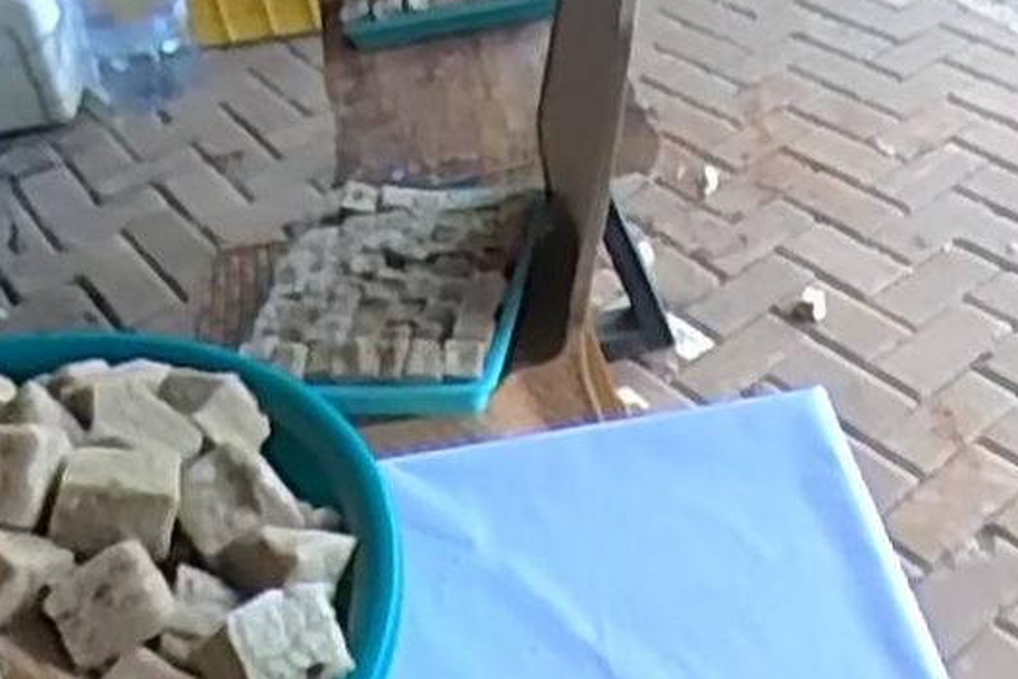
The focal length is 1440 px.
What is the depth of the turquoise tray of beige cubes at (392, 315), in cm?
152.3
